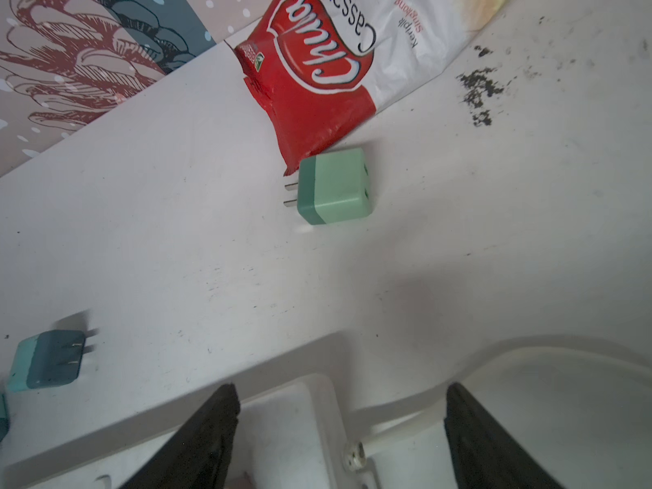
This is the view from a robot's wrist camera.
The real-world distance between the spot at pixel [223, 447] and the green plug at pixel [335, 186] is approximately five inches.
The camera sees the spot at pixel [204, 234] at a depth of ten inches.
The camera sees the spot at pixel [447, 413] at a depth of four inches.
